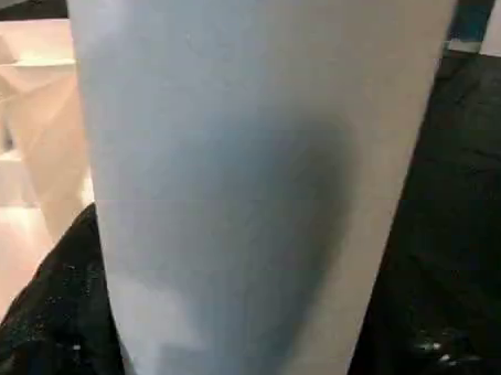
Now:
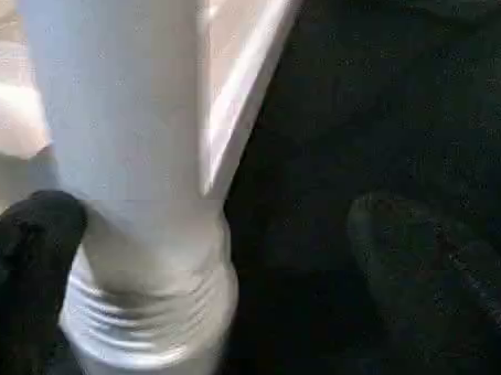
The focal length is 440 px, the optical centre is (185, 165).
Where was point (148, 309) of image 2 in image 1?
out of view
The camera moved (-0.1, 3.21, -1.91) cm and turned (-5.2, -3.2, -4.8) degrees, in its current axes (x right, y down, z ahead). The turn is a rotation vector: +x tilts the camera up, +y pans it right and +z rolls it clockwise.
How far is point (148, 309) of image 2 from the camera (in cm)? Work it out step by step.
Same point in image 1: out of view, so can't triangulate
Estimated depth: about 13.0 cm
